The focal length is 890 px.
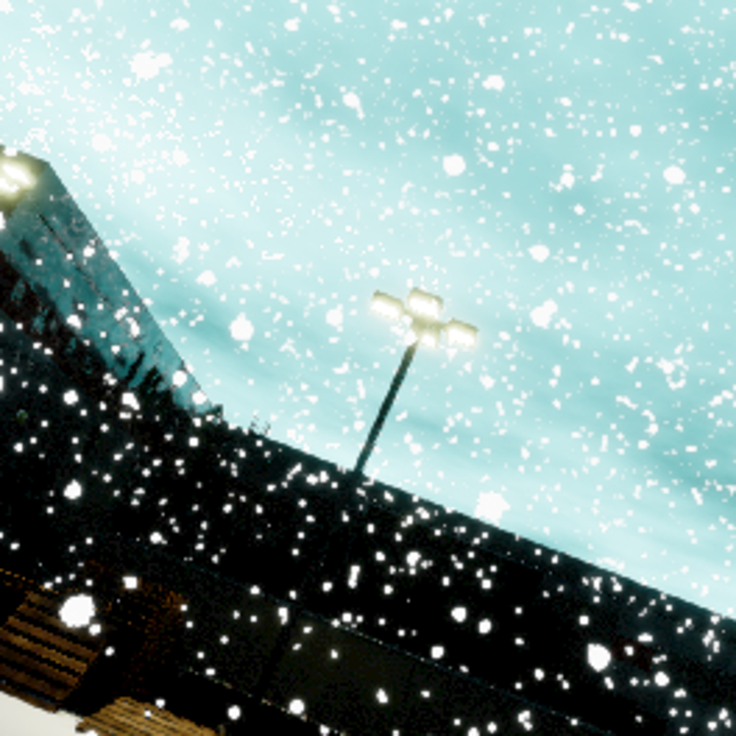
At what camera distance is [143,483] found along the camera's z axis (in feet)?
128

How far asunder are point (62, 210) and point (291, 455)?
20682 millimetres

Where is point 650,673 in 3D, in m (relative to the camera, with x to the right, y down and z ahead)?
(12.68, 13.33, 39.41)

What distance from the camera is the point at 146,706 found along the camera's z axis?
1883 cm

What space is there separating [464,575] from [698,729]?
52.2 ft

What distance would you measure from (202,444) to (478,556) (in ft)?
57.1

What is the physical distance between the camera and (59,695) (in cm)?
1822

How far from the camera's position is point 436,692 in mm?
25257

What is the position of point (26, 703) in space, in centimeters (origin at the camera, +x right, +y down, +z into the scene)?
(-606, 602, 1795)

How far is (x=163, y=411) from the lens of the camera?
38.0 meters

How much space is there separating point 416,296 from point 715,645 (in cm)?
2800

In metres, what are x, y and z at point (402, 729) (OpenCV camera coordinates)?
(1.13, 9.56, 25.02)

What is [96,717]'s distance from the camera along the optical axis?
17.6 m

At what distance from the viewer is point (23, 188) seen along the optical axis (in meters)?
23.7

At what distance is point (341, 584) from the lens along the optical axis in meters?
30.9

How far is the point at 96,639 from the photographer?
1908cm
